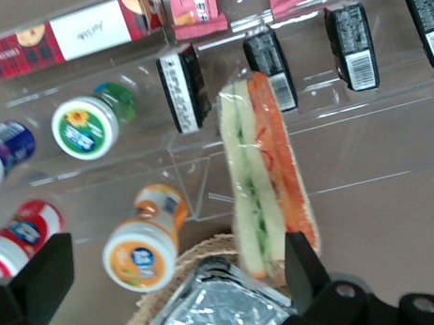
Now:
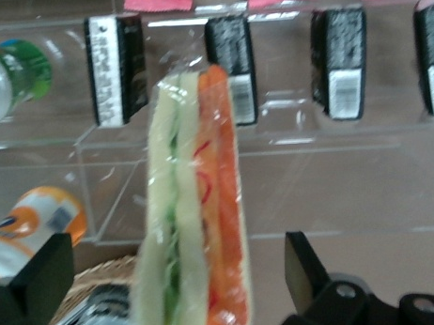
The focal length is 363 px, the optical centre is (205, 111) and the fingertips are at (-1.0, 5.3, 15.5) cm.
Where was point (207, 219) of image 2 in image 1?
[275, 181]
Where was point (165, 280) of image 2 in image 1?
[255, 224]
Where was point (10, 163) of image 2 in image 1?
[124, 173]
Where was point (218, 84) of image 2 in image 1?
[262, 85]
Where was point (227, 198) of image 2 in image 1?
[286, 164]
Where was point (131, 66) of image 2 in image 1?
[195, 85]
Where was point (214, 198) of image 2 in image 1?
[277, 166]
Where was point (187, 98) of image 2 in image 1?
[242, 100]
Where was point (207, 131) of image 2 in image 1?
[261, 120]
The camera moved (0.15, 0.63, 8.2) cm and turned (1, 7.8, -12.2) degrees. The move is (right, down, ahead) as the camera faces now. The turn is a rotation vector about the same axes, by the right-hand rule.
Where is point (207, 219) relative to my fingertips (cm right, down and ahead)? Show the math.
In image 1: (275, 181)
Lens distortion: small
Corrected for the turn = (275, 181) rotated by (-1, -7.8, 12.2) degrees = (209, 194)
Shift in y = 194 − 219 = -25 px
Pixels from centre = 194 − 111 = 83 px
Depth = (focal length × move down − pixels from centre × move ahead) / shift = (363 × 0.63 − 83 × 8.2) / (-25) = (228.69 − 680.6) / (-25) = -451.91 / (-25) = 18.1 cm
Right of the camera = (x − centre x) × depth / focal length = (207 − 205) × 18.1 / 363 = 0.1 cm
Down from the camera = (y − centre y) × depth / focal length = (219 − 111) × 18.1 / 363 = 5.4 cm
Offset = (right, down, depth) − fingertips = (0.1, 5.4, 18.1) − (-1.0, 5.3, 15.5) = (1.1, 0.1, 2.6) cm
If I closed now, would that point be between the fingertips? no
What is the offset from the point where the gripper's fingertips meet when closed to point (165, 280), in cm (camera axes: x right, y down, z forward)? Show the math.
In image 1: (255, 224)
Lens distortion: small
Corrected for the turn = (255, 224) rotated by (-1, -7.8, 12.2) degrees = (180, 233)
Shift in y = 233 − 280 = -47 px
Pixels from centre = 233 − 111 = 122 px
Depth = (focal length × move down − pixels from centre × move ahead) / shift = (363 × 0.63 − 122 × 8.2) / (-47) = (228.69 − 1000.4) / (-47) = -771.71 / (-47) = 16.4 cm
Right of the camera = (x − centre x) × depth / focal length = (165 − 205) × 16.4 / 363 = -1.8 cm
Down from the camera = (y − centre y) × depth / focal length = (280 − 111) × 16.4 / 363 = 7.6 cm
Offset = (right, down, depth) − fingertips = (-1.8, 7.6, 16.4) − (-1.0, 5.3, 15.5) = (-0.8, 2.3, 0.9) cm
If I closed now, would that point be between the fingertips? no
